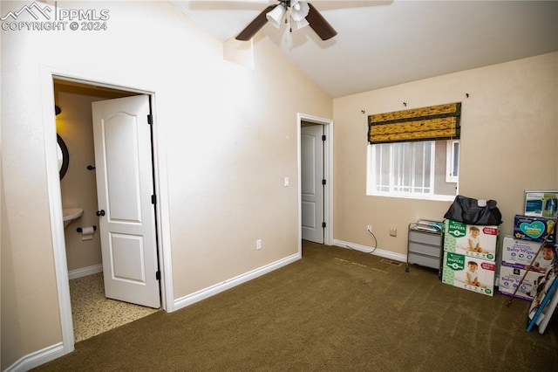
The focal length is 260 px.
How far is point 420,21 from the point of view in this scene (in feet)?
8.40

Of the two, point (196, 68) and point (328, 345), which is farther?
point (196, 68)

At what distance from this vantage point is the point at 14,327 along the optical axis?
1808 millimetres

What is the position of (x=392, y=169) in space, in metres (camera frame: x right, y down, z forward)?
(1.71, -0.24, 3.94)

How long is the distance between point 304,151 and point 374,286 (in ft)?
8.42

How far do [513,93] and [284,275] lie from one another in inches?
132

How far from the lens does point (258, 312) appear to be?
2578 mm

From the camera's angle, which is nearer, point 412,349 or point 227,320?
point 412,349

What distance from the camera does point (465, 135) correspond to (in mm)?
3188

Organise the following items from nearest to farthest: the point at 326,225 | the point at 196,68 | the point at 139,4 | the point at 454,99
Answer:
the point at 139,4 < the point at 196,68 < the point at 454,99 < the point at 326,225

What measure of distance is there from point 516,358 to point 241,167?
9.54 feet

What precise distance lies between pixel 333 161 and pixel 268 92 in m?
1.72

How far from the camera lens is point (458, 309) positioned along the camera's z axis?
2557mm

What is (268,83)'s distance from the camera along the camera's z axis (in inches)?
133

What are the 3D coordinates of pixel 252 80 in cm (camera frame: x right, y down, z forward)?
(-33, -129, 321)

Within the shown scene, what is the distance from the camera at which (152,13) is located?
7.80ft

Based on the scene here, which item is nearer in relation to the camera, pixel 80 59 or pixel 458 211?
pixel 80 59

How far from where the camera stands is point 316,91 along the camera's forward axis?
4.07m

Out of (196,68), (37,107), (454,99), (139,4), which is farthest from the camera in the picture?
(454,99)

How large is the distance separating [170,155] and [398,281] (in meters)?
2.97

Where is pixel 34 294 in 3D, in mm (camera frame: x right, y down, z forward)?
(-1766, 784, 1893)

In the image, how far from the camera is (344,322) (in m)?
2.38

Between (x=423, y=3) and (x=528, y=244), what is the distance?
2.60 meters
